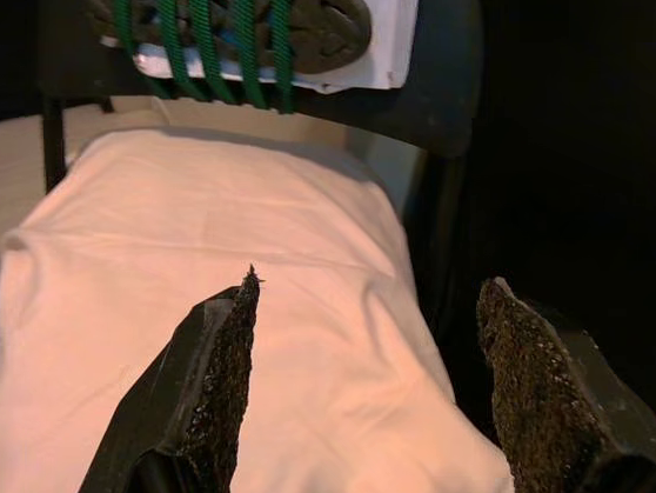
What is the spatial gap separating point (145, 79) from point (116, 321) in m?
0.273

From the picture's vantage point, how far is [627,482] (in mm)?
66

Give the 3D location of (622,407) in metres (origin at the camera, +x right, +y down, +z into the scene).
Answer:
(0.043, 0.024, 0.070)

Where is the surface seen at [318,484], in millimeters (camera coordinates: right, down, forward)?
(-5, 118, 235)

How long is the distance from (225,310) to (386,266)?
27.9cm

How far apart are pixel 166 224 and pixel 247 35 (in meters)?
0.170

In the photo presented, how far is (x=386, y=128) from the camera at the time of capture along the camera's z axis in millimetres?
431

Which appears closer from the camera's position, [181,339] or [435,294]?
[181,339]

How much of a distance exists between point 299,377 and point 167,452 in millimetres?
207

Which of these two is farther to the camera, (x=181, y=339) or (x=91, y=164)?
(x=91, y=164)

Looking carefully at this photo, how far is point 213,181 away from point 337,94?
0.442ft

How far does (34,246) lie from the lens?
318mm

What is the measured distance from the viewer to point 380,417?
0.263 m

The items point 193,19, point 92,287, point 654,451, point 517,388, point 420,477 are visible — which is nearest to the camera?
point 654,451

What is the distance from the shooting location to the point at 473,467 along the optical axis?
25.5 cm

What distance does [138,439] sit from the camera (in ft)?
0.217

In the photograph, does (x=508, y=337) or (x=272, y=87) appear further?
(x=272, y=87)

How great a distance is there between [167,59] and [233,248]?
0.645 ft

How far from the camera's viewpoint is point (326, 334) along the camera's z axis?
11.32 inches

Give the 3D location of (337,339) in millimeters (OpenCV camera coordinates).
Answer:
(6, 56, 287)

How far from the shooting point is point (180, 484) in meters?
0.069

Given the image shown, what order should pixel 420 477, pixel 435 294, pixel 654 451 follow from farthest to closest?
pixel 435 294, pixel 420 477, pixel 654 451

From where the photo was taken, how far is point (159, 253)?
31.8 centimetres
